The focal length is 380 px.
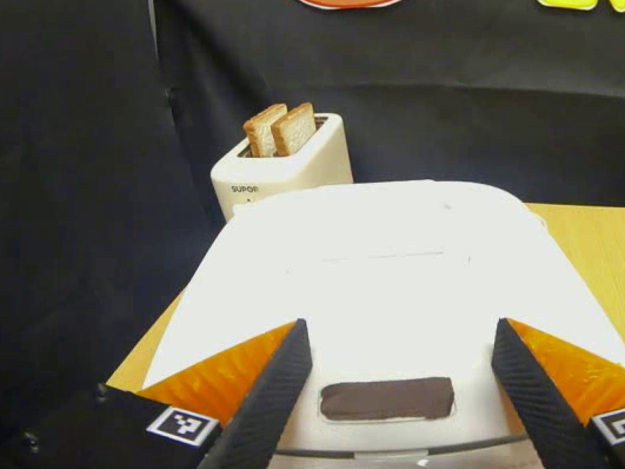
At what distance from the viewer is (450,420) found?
12.9cm

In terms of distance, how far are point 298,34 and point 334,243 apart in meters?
0.531

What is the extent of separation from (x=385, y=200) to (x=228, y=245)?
12.6cm

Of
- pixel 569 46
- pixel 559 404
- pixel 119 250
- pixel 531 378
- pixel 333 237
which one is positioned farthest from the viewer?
pixel 119 250

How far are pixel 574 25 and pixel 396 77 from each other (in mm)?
342

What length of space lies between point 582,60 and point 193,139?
0.794 metres

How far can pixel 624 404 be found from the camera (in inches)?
2.68

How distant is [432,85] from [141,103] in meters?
0.575

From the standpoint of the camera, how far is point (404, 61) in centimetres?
56.8

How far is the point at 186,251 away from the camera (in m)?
0.866

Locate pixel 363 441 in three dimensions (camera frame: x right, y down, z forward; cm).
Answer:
(1.3, 9.5, 13.0)

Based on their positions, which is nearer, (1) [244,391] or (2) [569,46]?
(1) [244,391]

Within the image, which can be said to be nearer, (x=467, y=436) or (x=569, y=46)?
(x=467, y=436)

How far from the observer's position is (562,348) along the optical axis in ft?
0.368

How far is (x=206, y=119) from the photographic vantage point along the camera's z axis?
2.481ft

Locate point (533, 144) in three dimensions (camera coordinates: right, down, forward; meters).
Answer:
(0.395, -0.179, 0.572)

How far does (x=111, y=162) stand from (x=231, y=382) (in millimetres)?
697

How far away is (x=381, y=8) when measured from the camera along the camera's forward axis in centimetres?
52.1

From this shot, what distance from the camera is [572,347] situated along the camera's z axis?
111 mm

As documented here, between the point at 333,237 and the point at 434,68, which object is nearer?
the point at 333,237

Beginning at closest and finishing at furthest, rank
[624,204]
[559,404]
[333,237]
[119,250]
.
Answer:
[559,404]
[333,237]
[624,204]
[119,250]

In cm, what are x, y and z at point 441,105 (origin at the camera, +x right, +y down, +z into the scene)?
(22.1, -25.6, 59.3)

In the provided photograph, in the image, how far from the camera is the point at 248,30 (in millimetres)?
614
